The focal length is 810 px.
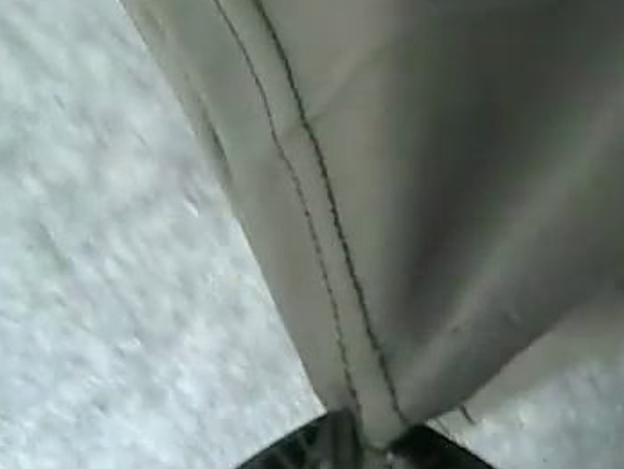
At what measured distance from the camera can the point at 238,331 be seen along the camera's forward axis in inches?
8.50

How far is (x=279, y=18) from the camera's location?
0.18 meters

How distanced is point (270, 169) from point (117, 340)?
0.07 meters

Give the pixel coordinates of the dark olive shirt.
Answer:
[558, 88]

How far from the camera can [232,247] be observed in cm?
21.0

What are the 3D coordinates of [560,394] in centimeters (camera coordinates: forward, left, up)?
(20.7, -6.6, -4.2)

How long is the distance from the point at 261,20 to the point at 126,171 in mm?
55

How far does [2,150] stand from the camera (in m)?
0.21

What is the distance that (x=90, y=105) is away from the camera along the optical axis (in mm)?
206

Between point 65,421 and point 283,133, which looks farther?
point 65,421

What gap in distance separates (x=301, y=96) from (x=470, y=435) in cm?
10.1

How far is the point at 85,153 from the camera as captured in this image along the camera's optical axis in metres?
0.21

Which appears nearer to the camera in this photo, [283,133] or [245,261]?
[283,133]

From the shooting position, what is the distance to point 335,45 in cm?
17.7

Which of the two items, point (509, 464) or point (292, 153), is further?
point (509, 464)

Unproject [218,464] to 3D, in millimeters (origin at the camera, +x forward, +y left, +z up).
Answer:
(228, 26, -65)

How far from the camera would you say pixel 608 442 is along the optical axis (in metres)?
0.21
